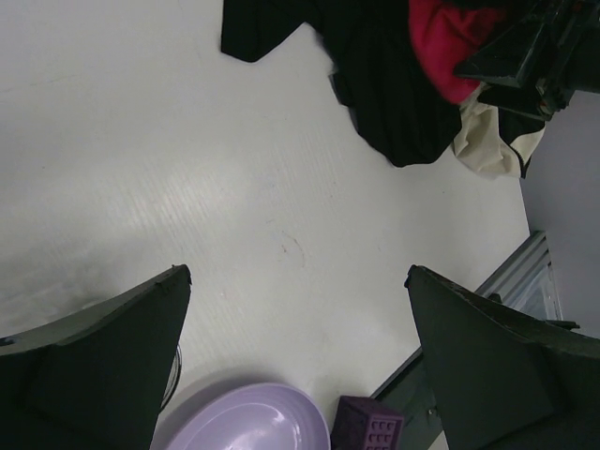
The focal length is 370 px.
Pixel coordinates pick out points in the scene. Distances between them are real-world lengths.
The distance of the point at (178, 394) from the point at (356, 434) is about 20.4 cm.
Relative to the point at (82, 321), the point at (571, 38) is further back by 25.8 cm.
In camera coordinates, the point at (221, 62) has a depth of 34.4 cm.
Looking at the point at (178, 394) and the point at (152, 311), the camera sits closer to the point at (152, 311).
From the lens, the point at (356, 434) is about 40.7 cm away.
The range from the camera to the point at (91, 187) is 28.8 cm.
